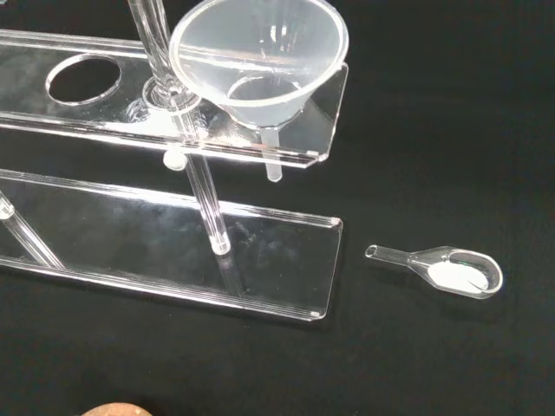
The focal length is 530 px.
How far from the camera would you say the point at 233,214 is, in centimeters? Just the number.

47.8

